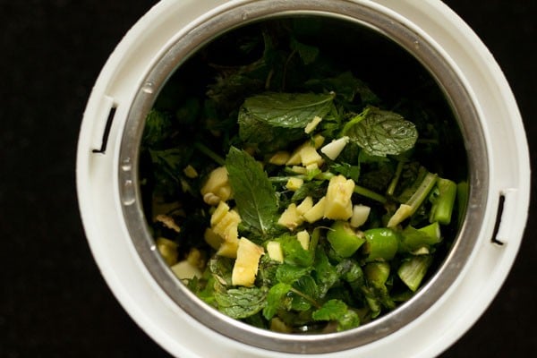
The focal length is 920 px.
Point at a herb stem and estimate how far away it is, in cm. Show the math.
Position in the image: (396, 179)
Edges: (388, 195), (403, 160)
Span in pixels = √((403 − 388)² + (195 − 160)²) = 38 px
Real span ≈ 1.0 cm
Depth = focal length × real span ÷ span in pixels = 920 × 1.0 ÷ 38 = 24.2 cm
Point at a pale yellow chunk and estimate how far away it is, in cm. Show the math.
Position in the image: (246, 263)
Edges: (241, 285), (251, 242)
Span in pixels = √((251 − 241)² + (285 − 242)²) = 44 px
Real span ≈ 1.2 cm
Depth = focal length × real span ÷ span in pixels = 920 × 1.2 ÷ 44 = 25.1 cm
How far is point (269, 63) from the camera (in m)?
0.26
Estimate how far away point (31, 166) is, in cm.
29.8
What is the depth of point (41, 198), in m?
0.30
